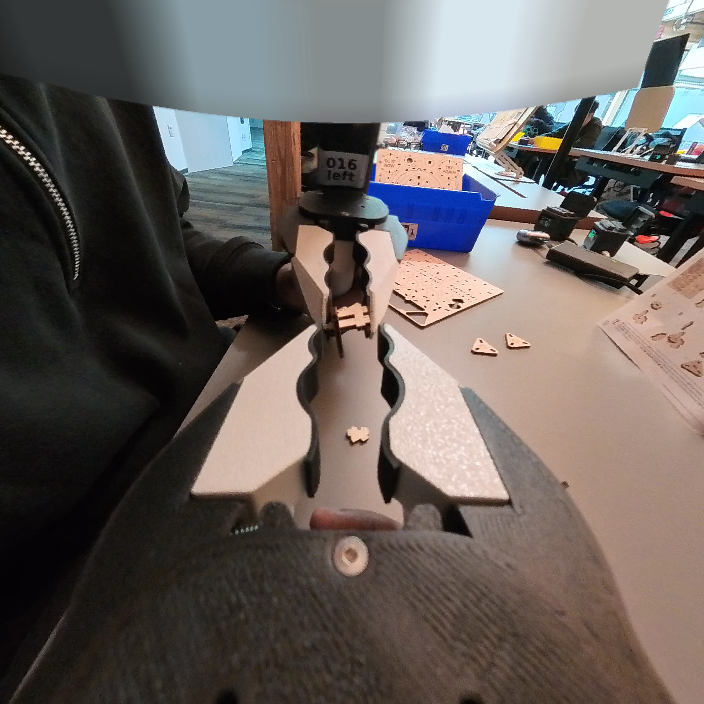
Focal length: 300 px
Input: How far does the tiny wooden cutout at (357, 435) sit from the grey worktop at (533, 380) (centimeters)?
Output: Roughly 19.7 cm.
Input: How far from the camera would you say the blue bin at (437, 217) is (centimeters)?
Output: Roughly 51.8 cm.
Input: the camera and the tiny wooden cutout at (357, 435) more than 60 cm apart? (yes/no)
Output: No.
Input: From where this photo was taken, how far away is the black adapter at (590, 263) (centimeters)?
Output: Roughly 50.4 cm.
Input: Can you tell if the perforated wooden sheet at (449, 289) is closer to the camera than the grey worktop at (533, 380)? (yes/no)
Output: No.
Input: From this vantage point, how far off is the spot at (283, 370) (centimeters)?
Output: Roughly 10.0 cm.
